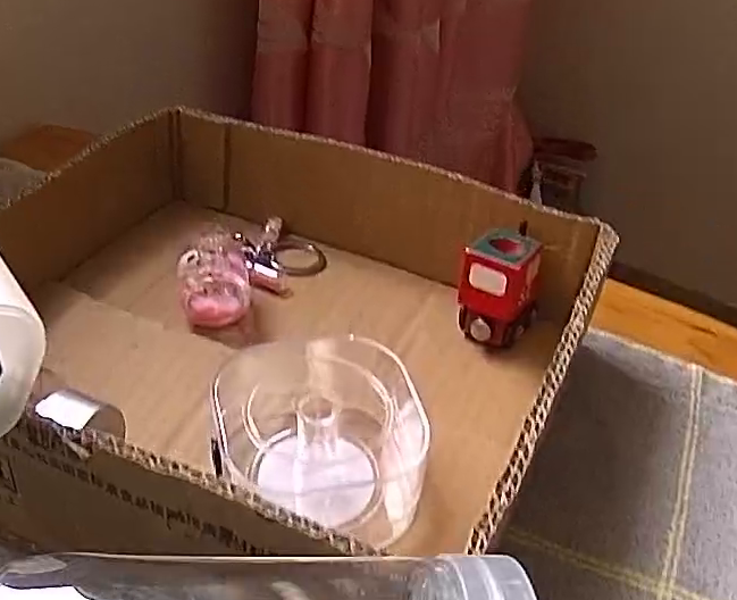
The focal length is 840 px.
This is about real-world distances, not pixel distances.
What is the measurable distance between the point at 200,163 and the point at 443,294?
158 millimetres

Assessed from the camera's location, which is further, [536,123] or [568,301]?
[536,123]

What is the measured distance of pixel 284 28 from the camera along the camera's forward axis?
2.582ft

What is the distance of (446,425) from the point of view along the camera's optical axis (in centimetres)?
36.2

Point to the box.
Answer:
(552, 368)

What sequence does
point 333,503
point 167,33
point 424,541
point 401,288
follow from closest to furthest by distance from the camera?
point 333,503, point 424,541, point 401,288, point 167,33

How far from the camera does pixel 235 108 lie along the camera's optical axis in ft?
2.98

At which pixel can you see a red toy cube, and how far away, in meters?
(499,289), 0.387 meters

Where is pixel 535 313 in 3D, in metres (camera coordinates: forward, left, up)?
(0.433, -0.086, -0.005)

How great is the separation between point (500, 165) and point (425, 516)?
952 millimetres

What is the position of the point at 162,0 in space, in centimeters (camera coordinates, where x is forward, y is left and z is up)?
(71.6, 17.5, 27.5)

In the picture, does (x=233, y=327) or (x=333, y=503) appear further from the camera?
(x=233, y=327)

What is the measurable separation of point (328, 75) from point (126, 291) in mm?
452

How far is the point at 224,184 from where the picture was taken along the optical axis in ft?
1.57

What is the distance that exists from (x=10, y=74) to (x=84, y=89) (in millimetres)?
93

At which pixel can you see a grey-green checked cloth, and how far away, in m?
[678, 483], 0.371 m

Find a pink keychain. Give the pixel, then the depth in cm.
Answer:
(224, 277), 38.9 cm

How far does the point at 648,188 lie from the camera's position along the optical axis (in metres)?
1.42

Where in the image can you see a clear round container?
(321, 425)

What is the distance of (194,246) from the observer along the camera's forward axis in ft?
1.32

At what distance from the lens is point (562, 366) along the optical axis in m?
0.31

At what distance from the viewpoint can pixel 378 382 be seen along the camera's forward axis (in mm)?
315
